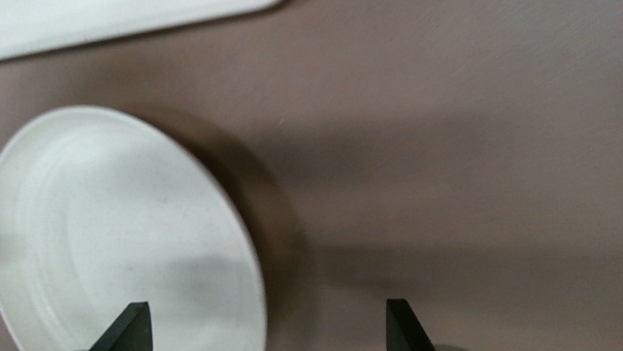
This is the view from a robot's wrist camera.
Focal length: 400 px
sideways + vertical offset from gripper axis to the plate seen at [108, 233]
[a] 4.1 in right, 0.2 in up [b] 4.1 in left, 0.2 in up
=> b
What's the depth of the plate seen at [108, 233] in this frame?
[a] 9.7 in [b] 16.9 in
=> a
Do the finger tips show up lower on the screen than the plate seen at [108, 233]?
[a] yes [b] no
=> a
